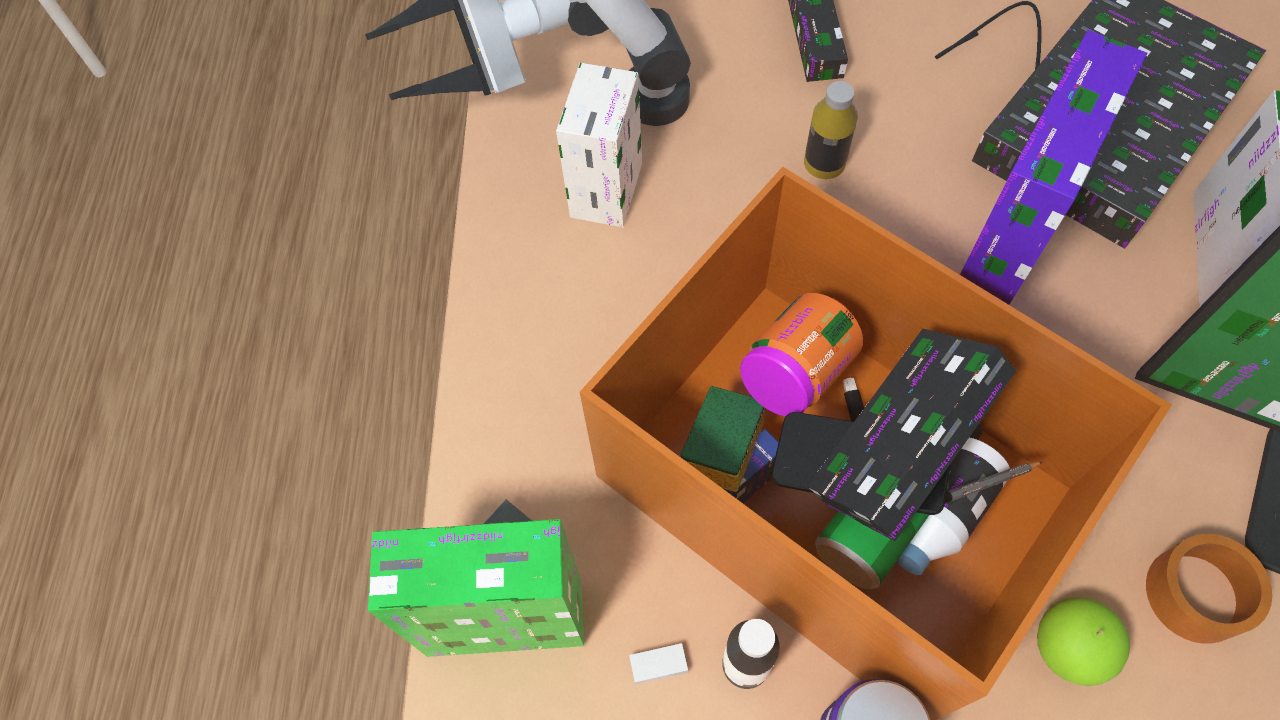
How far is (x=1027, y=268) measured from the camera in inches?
36.95

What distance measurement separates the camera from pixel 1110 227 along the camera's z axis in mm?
1163

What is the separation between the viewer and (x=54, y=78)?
2326mm

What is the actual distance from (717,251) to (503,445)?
32.9 centimetres

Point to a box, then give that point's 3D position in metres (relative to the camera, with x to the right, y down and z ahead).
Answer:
(478,587), at (-0.128, 0.181, 0.807)

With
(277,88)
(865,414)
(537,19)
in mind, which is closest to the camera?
(865,414)

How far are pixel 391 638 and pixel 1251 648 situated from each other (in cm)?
129.8

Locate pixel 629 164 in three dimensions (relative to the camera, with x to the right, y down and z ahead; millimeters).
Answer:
(-12, -223, 1160)

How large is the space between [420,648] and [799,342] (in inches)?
17.96

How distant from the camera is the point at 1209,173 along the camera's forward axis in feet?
3.831

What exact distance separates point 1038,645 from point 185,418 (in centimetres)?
160.0

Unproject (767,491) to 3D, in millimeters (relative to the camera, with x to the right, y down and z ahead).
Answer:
(133, 137, 1057)

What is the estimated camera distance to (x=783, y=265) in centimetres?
109.7

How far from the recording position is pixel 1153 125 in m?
1.179

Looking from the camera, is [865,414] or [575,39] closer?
[865,414]

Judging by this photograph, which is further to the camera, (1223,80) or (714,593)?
(1223,80)

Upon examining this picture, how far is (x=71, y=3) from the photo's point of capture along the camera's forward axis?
2426 mm

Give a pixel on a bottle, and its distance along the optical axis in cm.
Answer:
(831,132), 114.9 cm

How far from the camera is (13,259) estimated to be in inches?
83.29
